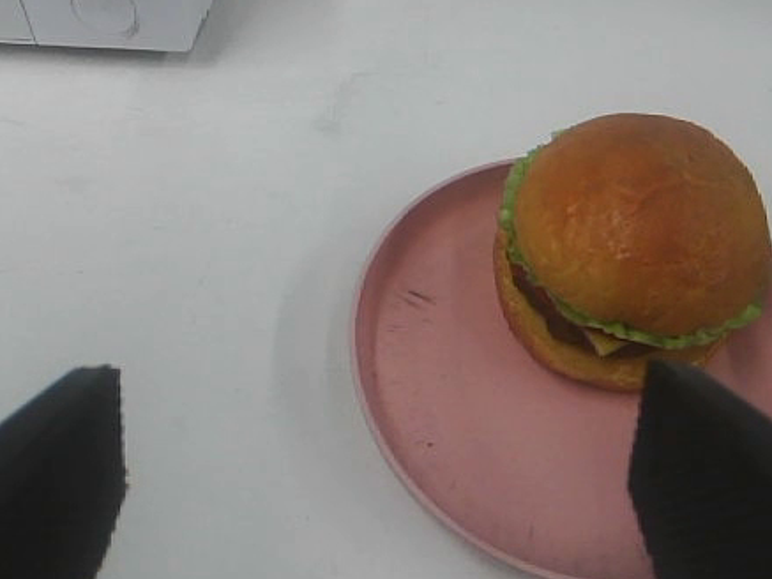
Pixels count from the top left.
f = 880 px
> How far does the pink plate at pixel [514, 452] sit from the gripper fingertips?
about 26.0 centimeters
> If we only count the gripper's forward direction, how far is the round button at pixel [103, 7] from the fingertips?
about 39.2 centimeters
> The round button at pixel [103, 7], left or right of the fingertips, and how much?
left: 14.3 centimeters
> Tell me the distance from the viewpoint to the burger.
about 31.3 centimeters
